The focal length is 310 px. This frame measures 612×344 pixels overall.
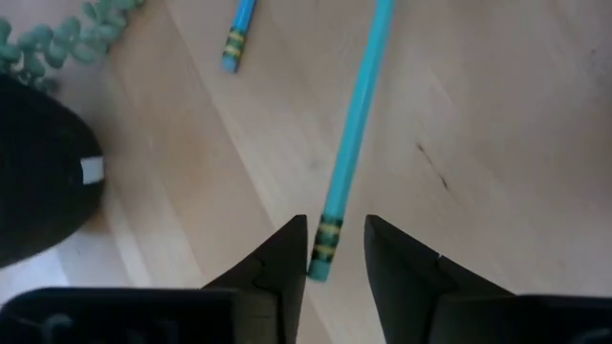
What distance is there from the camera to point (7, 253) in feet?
0.450

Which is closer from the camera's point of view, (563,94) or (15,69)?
(563,94)

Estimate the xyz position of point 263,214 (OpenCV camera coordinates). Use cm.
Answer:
(-2.2, 1.9, 14.7)

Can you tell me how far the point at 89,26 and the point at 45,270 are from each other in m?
0.153

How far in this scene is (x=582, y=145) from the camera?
108 millimetres

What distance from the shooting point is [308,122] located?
0.141 meters

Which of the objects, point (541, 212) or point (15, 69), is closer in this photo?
point (541, 212)

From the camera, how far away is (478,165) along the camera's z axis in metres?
0.118

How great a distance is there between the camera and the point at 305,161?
0.141 metres

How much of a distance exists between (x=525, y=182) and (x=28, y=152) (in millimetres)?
200

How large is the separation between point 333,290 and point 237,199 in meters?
0.062

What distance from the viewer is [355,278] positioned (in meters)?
0.133

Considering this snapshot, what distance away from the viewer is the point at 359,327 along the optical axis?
131 millimetres

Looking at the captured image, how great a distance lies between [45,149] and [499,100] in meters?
0.192

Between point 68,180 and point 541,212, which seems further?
point 68,180

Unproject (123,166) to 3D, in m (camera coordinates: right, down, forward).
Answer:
(-0.106, -0.005, 0.175)

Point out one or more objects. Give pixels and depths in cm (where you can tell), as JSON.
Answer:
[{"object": "small potted plant", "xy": [57, 43], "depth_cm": 16.0}, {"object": "blue pencil", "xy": [349, 157]}]

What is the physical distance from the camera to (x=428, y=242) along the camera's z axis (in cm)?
12.4
